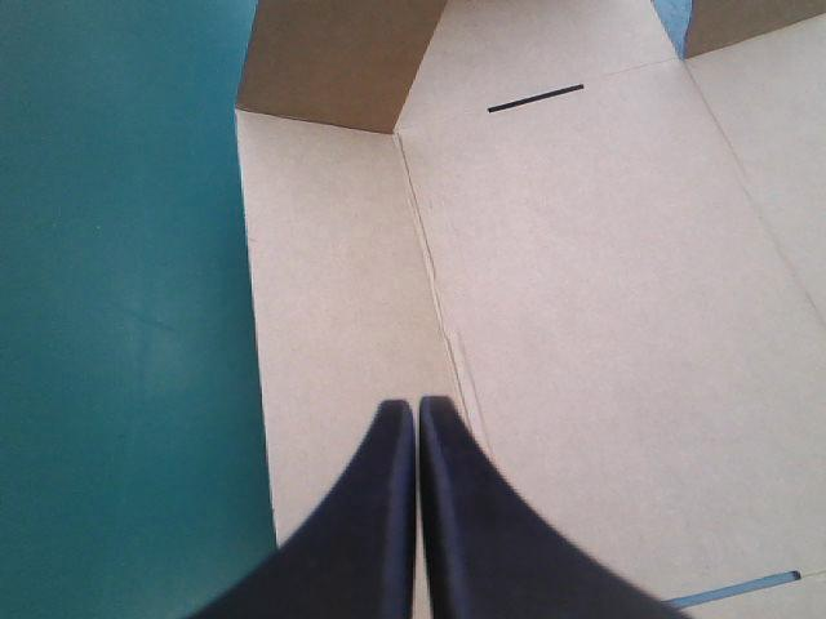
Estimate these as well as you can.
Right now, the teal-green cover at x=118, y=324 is 304 mm from the gripper tips.
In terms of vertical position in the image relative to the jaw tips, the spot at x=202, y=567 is further down.
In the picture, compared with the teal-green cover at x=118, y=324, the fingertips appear lower.
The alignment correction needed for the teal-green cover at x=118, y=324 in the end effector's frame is 167 mm to the left and 85 mm down.
